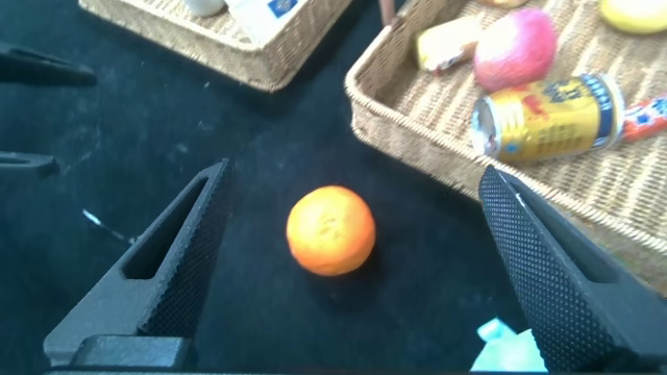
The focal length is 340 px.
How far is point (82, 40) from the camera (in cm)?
48.3
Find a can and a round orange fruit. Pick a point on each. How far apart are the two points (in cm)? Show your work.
Can: at (540, 120), depth ≈ 25.8 cm
Round orange fruit: at (329, 220), depth ≈ 25.3 cm
Gap in the image plane ≈ 17.9 cm
Depth gap = 25.8 - 25.3 = 0.5 cm
Total distance = sqrt(gap in the image plane^2 + depth gap^2) = sqrt(17.9^2 + 0.5^2) = 17.9 cm
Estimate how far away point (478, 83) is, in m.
0.332
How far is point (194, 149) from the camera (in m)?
0.379
